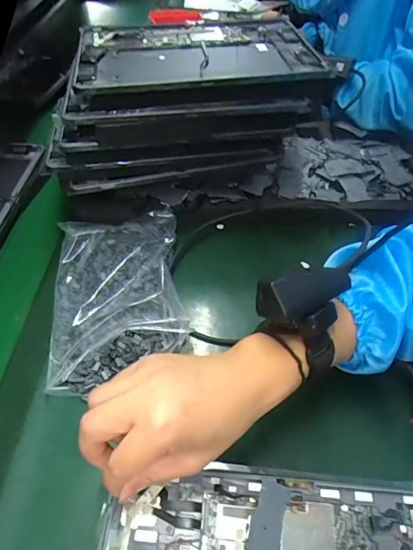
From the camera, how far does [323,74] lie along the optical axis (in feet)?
1.251

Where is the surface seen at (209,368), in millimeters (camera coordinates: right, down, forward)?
(2, 65, 269)

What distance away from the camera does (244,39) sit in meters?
0.445

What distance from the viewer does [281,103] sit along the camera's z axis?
1.273ft

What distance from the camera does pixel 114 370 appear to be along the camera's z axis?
1.208 ft

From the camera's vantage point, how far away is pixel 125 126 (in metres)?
0.377

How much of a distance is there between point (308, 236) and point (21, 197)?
391 millimetres

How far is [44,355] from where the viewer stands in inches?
15.16

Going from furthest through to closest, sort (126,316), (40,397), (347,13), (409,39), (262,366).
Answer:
1. (347,13)
2. (409,39)
3. (126,316)
4. (40,397)
5. (262,366)

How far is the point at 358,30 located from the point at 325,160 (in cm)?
27.0

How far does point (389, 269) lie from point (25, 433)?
340 mm

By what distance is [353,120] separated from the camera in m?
0.607

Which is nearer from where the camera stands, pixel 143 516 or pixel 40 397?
pixel 143 516

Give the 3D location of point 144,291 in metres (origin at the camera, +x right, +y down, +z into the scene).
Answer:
(-0.068, 0.018, 0.425)

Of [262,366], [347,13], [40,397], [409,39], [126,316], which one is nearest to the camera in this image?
[262,366]

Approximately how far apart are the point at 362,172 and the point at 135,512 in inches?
19.23

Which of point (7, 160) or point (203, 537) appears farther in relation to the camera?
point (7, 160)

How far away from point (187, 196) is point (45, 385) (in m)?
0.277

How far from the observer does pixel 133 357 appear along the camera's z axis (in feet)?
1.238

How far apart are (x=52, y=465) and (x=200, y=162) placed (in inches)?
13.07

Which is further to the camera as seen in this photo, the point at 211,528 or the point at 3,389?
the point at 3,389

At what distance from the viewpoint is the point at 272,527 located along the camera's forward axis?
266mm

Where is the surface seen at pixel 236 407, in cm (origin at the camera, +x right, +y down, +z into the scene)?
(2.0, 8.6, 25.0)
